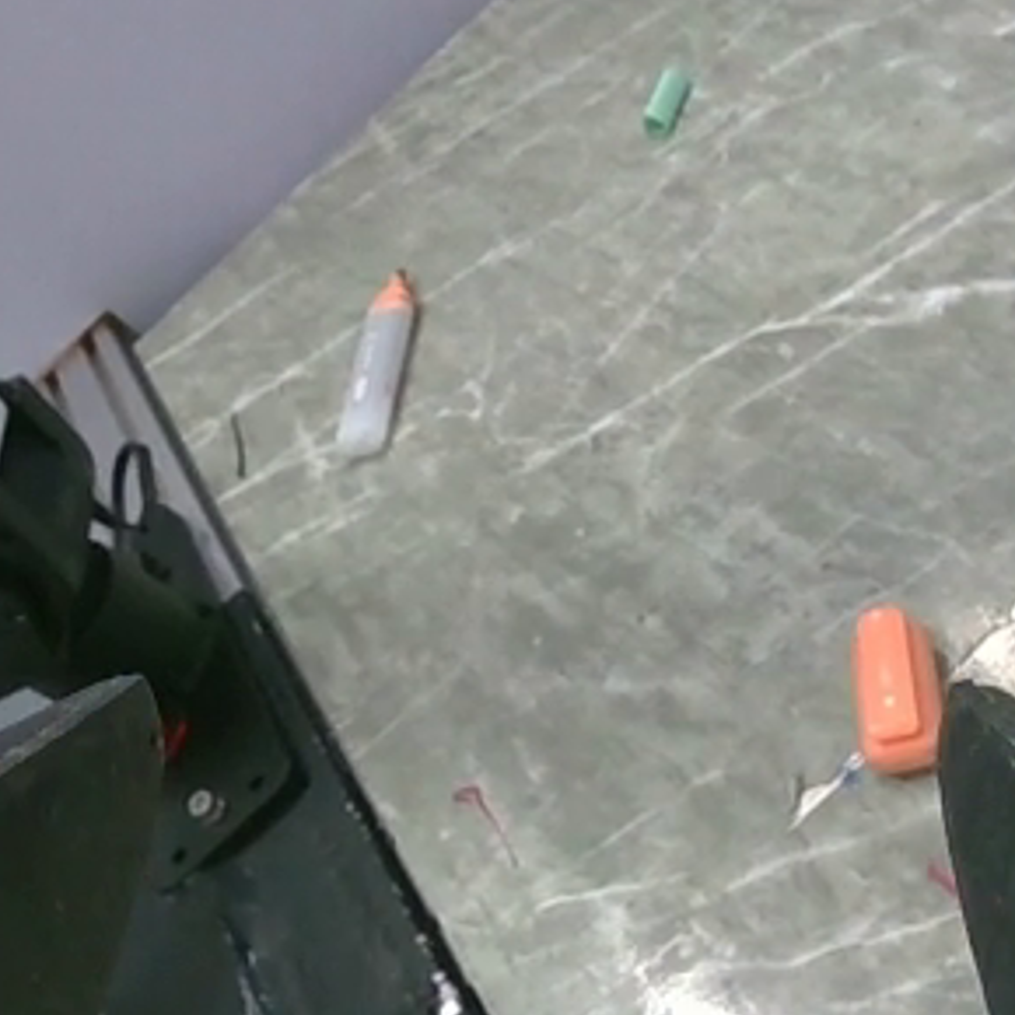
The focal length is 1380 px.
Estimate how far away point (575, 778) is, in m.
0.45
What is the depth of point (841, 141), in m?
0.54
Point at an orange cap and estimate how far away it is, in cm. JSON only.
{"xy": [894, 687], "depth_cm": 38.1}
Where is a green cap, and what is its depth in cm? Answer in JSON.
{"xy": [666, 96], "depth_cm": 60.6}
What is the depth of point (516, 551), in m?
0.51
